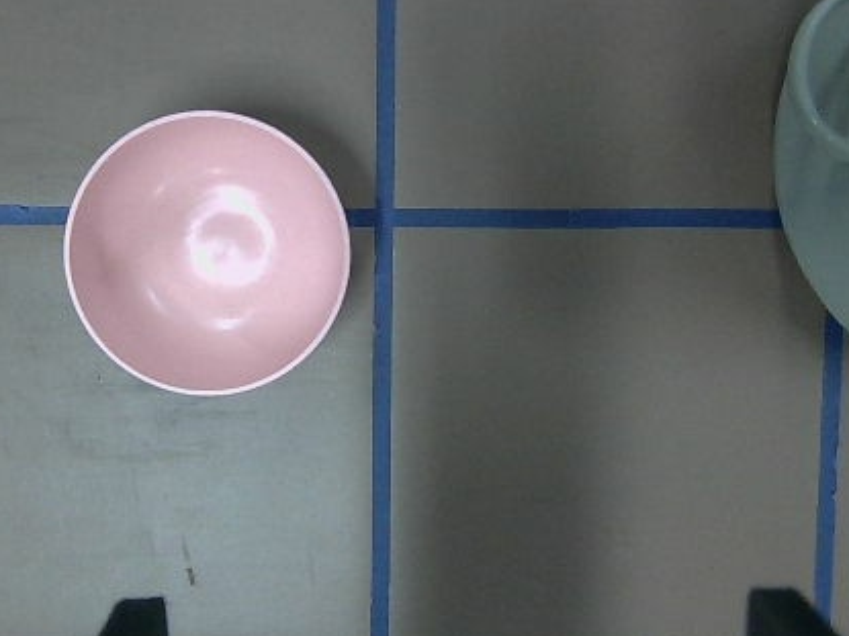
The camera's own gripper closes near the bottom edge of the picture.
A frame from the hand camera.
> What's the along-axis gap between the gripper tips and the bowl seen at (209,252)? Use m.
0.339 m
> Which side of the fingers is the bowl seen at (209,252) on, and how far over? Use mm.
left 99 mm
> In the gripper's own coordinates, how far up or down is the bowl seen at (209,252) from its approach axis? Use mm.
up 34 mm
